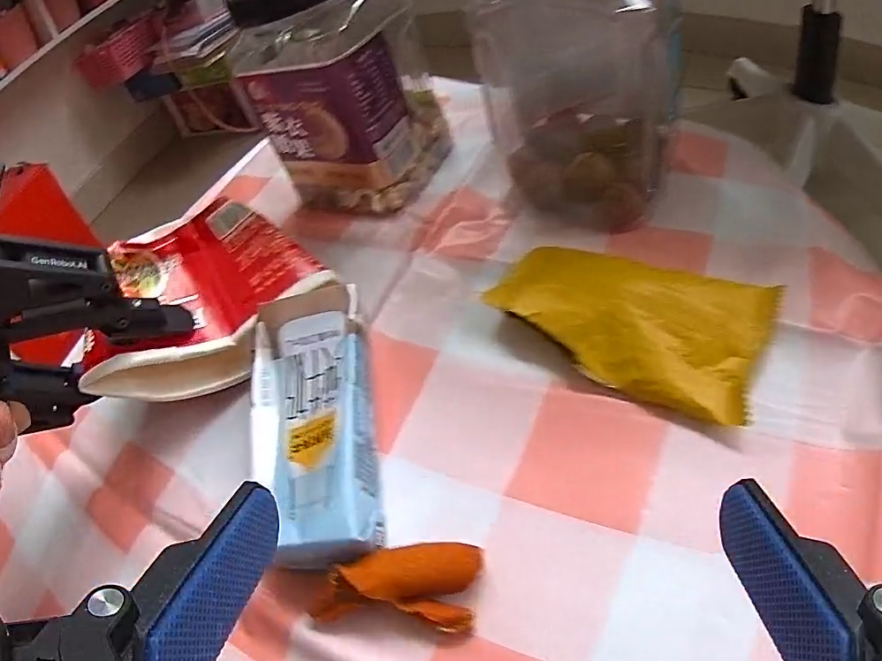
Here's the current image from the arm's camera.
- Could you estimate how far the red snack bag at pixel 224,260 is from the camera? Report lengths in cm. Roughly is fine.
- Approximately 27 cm
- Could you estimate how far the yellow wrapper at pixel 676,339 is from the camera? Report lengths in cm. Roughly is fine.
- Approximately 23 cm
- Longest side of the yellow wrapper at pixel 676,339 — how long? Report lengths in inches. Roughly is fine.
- Approximately 5 in
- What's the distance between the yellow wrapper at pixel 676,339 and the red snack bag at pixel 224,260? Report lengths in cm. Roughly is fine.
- Approximately 24 cm
